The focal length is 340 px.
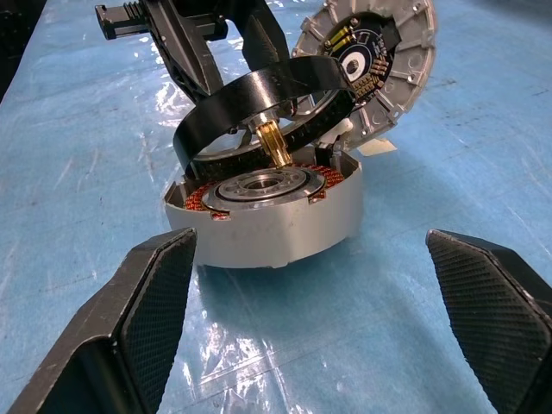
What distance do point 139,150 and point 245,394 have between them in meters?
0.187

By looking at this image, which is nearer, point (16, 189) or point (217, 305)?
point (217, 305)

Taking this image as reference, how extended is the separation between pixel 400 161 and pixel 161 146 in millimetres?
171

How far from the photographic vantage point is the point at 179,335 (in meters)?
0.088

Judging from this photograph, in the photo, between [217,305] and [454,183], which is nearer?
[217,305]

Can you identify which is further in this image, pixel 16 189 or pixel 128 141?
pixel 128 141

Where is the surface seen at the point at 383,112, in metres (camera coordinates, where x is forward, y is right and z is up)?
(0.163, 0.054, 0.046)

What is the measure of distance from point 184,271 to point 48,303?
0.396 ft

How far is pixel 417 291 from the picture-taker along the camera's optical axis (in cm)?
15.8

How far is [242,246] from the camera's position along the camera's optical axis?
12.9cm

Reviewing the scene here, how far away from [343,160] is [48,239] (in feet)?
0.565

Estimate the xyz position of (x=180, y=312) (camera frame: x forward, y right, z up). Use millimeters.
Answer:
(88, -24, -27)

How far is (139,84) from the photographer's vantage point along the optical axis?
1.064ft

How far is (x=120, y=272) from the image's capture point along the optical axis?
0.073 m

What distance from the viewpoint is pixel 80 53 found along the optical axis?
389 millimetres

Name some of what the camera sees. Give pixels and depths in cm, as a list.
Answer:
- round silver-grey metal motor housing (266, 221): 12.5 cm
- small black spoked rotor (258, 103): 11.7 cm
- round grey ribbed lid (379, 48): 15.6 cm
- blue plastic-covered table (535, 155): 21.7 cm

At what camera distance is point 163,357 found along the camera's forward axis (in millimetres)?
76

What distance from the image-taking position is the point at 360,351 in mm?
142
